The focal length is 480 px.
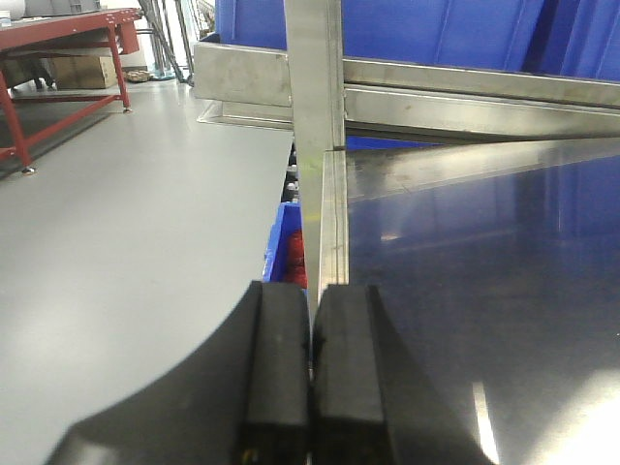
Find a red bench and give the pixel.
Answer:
(58, 39)

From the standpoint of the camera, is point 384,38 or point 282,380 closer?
point 282,380

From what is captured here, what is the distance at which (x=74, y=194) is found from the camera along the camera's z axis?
2.339 m

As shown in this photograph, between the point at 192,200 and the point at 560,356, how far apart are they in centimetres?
202.4

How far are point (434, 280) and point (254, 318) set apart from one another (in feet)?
0.921

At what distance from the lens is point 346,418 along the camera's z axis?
0.239ft

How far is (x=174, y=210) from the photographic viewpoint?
210.7cm

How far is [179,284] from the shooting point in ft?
5.225

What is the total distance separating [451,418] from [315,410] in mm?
21

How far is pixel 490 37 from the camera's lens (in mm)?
673

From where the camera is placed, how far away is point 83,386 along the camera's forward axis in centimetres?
121.4

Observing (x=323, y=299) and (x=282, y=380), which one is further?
(x=323, y=299)

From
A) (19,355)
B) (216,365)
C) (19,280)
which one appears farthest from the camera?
(19,280)

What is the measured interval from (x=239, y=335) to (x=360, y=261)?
0.973 feet

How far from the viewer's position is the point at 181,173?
2504mm

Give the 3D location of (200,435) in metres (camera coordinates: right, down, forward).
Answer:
(-0.013, 0.029, 0.063)

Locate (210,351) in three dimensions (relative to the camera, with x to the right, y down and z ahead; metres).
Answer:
(-0.016, 0.025, 0.087)

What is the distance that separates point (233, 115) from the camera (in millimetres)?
658
